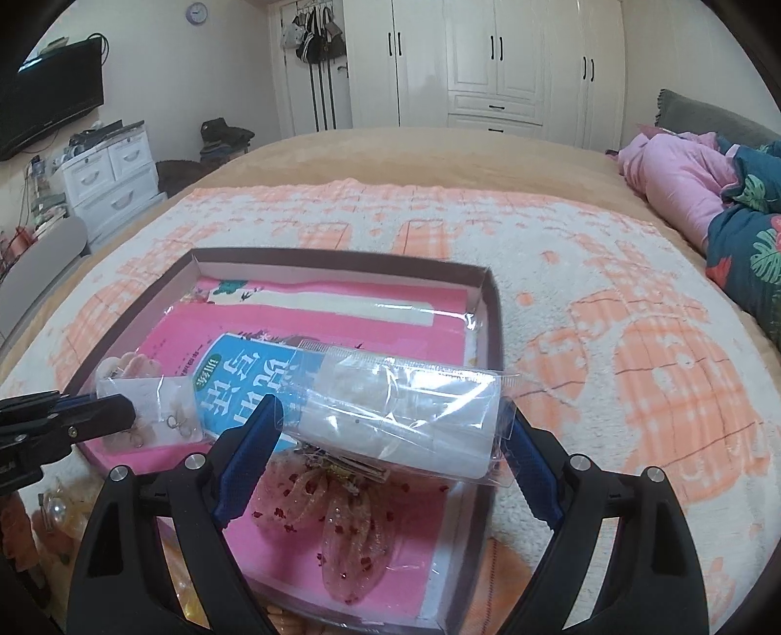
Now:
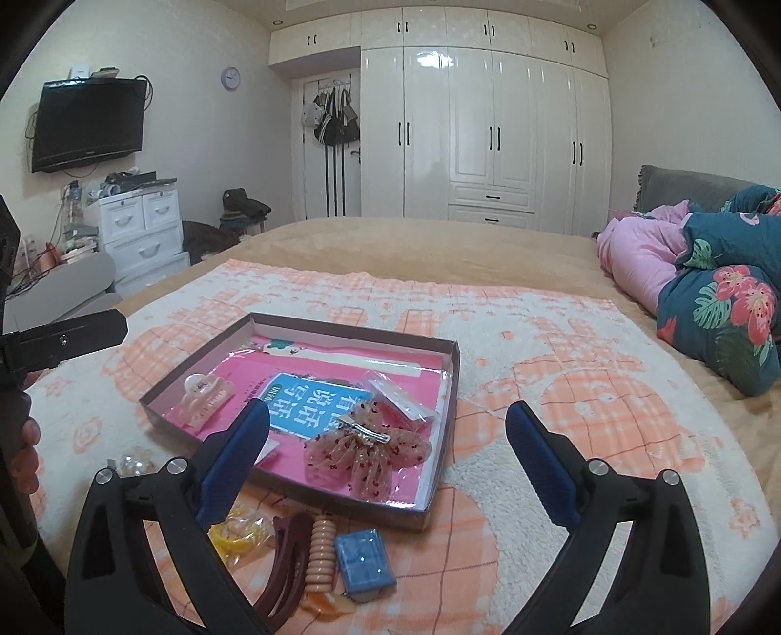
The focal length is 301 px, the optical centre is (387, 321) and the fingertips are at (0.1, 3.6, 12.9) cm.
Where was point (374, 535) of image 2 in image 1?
out of view
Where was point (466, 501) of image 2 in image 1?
[514, 565]
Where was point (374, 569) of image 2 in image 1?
out of view
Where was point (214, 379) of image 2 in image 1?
[128, 361]
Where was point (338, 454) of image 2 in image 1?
[295, 507]
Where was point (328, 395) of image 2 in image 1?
[286, 370]
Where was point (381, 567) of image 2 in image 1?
out of view
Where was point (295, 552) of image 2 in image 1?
out of view
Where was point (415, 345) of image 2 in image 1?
[424, 274]
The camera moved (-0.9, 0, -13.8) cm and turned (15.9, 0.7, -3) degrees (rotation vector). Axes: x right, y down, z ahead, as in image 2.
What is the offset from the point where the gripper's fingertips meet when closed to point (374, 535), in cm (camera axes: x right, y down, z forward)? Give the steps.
In image 1: out of view, so can't triangulate
Estimated depth ≈ 15.8 cm
Right of the camera ≈ -0.8 cm
Down from the camera ≈ 13.8 cm
From the fingertips = (right, down, depth) − fingertips = (-0.8, 13.8, 15.8) − (0.1, 3.6, 12.9) = (-0.9, 10.2, 2.9) cm
Is that point where the fingertips would close? no
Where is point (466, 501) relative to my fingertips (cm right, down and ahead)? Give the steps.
In image 1: (514, 565)
Lens distortion: too large to triangulate
Estimated depth ≈ 20.0 cm
Right of the camera ≈ 6.2 cm
Down from the camera ≈ 14.2 cm
From the fingertips = (right, down, depth) − fingertips = (6.2, 14.2, 20.0) − (0.1, 3.6, 12.9) = (6.1, 10.6, 7.1) cm
Is that point where the fingertips would close? no
